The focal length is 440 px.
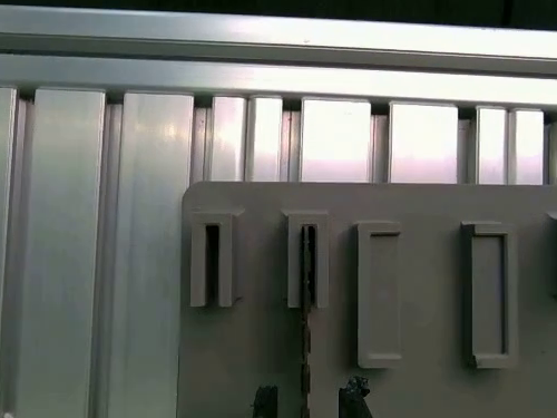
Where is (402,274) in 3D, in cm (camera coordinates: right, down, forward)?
(5.3, 2.8, 18.7)

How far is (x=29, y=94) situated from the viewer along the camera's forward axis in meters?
0.20

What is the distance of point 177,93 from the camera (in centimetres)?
19.8

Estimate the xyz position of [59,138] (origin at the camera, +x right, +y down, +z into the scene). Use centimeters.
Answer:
(-9.7, -3.1, 19.6)

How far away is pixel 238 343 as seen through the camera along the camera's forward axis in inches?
7.29

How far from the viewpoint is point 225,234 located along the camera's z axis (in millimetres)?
165

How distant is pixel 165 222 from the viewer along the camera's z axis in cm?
19.3

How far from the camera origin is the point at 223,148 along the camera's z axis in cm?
19.6

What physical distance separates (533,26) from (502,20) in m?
0.08

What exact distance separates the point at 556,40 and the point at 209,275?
0.613ft

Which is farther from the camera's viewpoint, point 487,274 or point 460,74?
point 460,74

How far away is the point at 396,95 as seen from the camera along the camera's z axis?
19.8cm

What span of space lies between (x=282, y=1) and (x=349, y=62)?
36.03 inches

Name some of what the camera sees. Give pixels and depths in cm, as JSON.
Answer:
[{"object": "grey fixture", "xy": [426, 402], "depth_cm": 18.4}]

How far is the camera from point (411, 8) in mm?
1027

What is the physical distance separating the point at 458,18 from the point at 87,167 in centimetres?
106.0
